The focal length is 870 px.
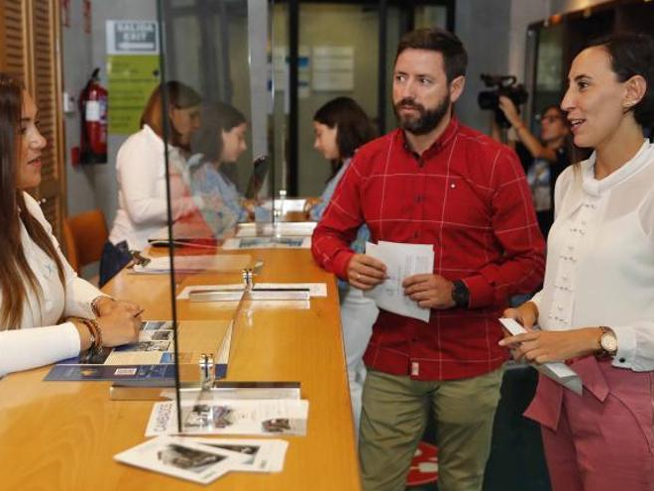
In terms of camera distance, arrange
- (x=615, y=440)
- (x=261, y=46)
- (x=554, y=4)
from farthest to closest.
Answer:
(x=554, y=4) → (x=261, y=46) → (x=615, y=440)

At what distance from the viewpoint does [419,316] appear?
241 cm

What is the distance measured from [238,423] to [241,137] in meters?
1.10

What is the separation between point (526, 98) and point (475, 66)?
115 cm

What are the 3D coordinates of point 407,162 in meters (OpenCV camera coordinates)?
(0.23, -0.23, 2.46)

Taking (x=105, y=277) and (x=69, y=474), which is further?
(x=105, y=277)

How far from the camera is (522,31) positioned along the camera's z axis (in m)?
7.15

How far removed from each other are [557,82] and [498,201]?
13.8 ft

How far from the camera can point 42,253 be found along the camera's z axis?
2133 millimetres

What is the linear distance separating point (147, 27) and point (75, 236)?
9.07 feet

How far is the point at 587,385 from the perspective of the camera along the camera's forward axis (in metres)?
1.81

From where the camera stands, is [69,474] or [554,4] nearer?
[69,474]

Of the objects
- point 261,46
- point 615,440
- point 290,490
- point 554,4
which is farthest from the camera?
point 554,4

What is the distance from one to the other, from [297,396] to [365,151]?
1.05 metres

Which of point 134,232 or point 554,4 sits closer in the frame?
point 134,232

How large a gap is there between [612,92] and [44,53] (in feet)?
11.7

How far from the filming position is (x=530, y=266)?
2.41 meters

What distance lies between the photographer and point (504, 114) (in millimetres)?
6038

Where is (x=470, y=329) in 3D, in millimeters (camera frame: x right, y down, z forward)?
(398, 234, 2448)

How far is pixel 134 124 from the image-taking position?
20.1ft

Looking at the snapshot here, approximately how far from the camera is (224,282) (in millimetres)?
2212

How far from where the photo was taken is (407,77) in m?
2.43

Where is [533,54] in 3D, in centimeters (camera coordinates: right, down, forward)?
(156, -145, 668)
